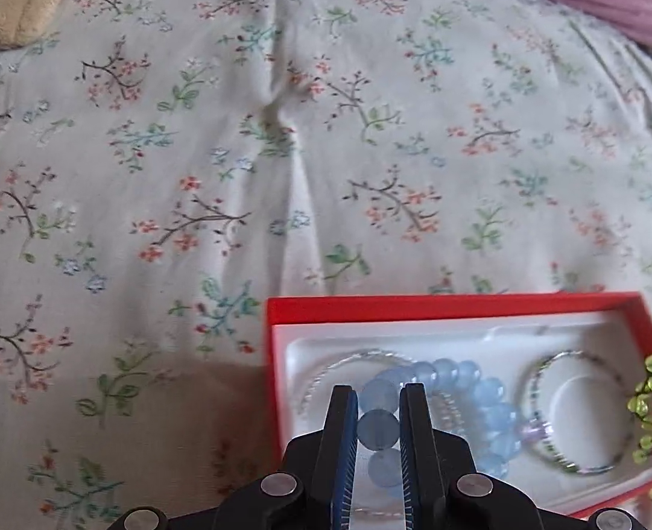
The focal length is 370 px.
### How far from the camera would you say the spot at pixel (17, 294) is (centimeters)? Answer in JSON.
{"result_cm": 18.3}

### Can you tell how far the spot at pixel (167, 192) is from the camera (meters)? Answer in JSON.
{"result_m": 0.225}

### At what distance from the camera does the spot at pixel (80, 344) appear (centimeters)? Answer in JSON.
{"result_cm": 17.5}

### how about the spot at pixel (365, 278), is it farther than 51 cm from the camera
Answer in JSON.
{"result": false}

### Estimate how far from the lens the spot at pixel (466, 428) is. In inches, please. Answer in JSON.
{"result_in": 6.0}

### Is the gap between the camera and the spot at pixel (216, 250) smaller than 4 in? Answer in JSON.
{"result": false}

